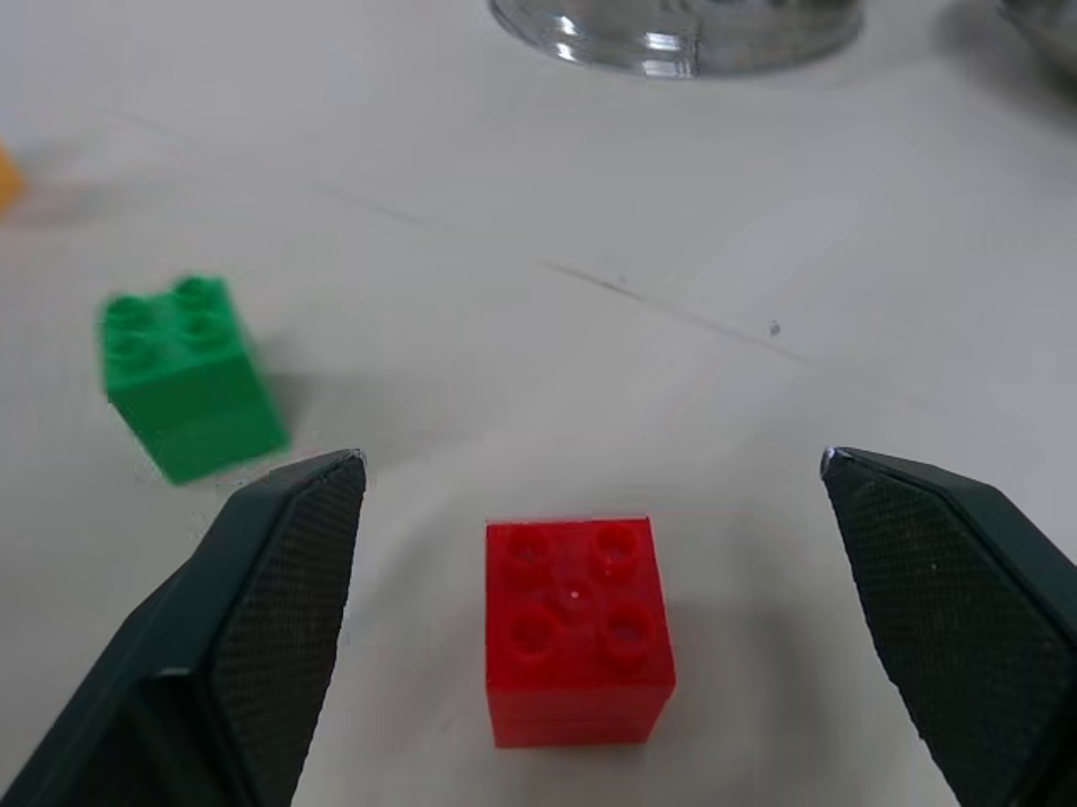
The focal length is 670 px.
To fit around the red cube at (x=576, y=626), the fingers should spread 3.0 centimeters.
To fit around the green cube at (x=187, y=379), the fingers should spread 3.3 centimeters.
Between the red cube at (x=576, y=626) and the green cube at (x=187, y=379), the nearer to the camera turns out to be the red cube.
Tip to tip, the red cube at (x=576, y=626) measures about 4.4 centimeters.
